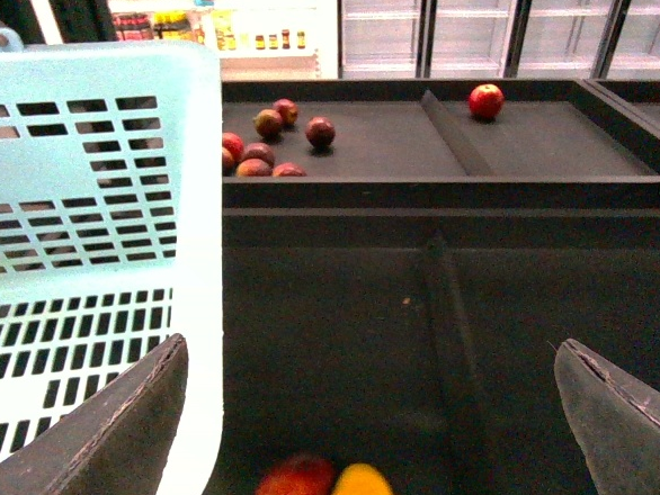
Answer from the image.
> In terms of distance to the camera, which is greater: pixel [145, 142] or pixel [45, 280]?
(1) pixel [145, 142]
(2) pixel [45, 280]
(2) pixel [45, 280]
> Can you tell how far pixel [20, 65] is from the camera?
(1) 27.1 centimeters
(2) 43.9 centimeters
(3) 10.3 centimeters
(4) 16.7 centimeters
(1) 27.1 centimeters
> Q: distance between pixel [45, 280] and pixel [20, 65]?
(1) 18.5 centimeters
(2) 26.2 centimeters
(1) 18.5 centimeters
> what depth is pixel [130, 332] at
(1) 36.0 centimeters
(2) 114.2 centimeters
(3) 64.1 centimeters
(1) 36.0 centimeters
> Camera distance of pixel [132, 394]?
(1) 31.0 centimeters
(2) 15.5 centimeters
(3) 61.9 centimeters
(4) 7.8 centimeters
(4) 7.8 centimeters
